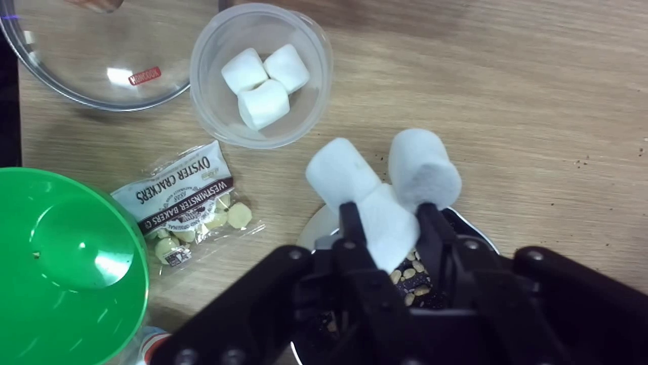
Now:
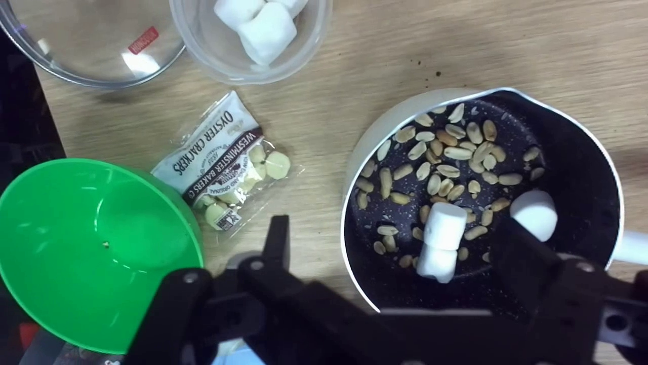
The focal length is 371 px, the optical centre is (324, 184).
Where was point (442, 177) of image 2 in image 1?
hidden
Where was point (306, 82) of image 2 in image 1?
[284, 149]
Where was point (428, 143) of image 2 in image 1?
hidden
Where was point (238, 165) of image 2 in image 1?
[203, 208]
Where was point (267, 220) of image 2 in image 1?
[215, 263]
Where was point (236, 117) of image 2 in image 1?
[213, 165]
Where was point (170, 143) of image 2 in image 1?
[140, 171]
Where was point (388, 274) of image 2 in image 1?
[316, 334]
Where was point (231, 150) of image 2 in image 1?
[200, 193]
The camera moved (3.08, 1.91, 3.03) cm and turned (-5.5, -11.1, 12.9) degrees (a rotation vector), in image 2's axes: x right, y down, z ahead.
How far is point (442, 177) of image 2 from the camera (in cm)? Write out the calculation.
In image 1: hidden, so can't triangulate
Depth ~ 28.5 cm
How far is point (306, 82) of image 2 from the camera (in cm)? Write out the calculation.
In image 1: (284, 149)
Lens distortion: small
Corrected for the turn = (284, 149) rotated by (5.5, 11.1, -12.9) degrees = (345, 115)
Disparity in x = 345 - 306 = 39 px
Pixels from centre = 345 - 324 = 21 px
Depth = (focal length * move right - pixels from centre * move ahead) / disparity = (371 * 3.08 - 21 * 3.03) / 39 = (1142.68 - 63.63) / 39 = 1079.05 / 39 = 27.7 cm
